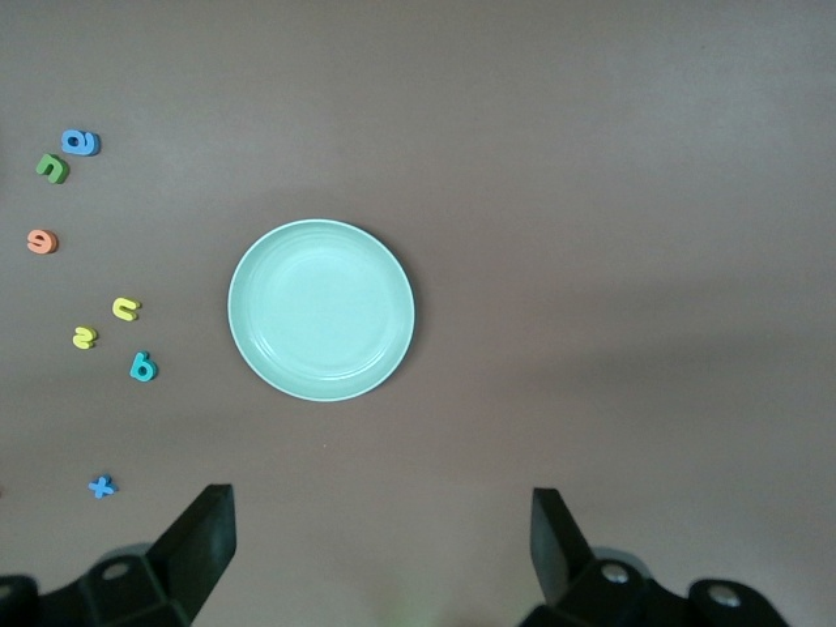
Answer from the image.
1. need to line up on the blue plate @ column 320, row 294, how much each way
Left: 0.096 meters, up: 0.037 meters.
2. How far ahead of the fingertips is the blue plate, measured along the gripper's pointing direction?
~0.398 meters.
